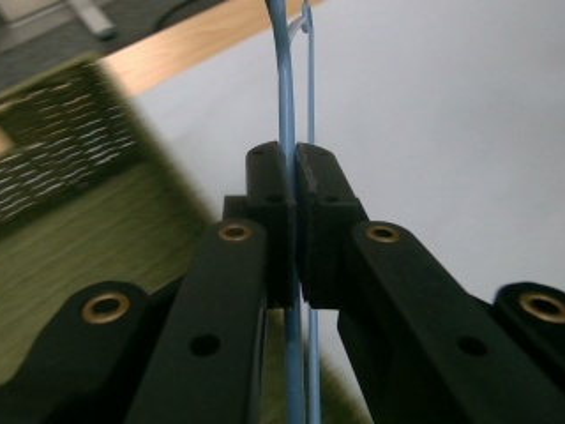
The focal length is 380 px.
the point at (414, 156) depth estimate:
38 cm
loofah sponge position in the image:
not visible
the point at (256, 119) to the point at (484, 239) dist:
24 cm
